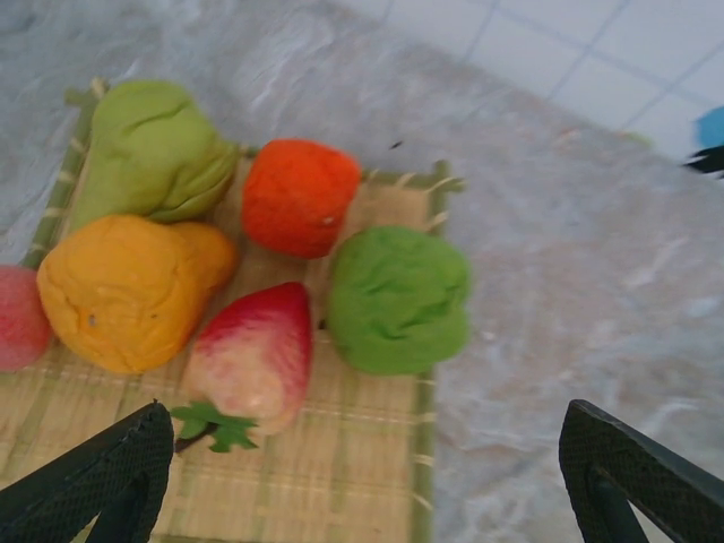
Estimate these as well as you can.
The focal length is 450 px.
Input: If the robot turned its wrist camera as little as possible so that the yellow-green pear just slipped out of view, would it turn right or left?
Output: right
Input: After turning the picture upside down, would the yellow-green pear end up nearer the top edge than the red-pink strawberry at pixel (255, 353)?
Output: no
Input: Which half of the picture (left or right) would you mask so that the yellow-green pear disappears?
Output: left
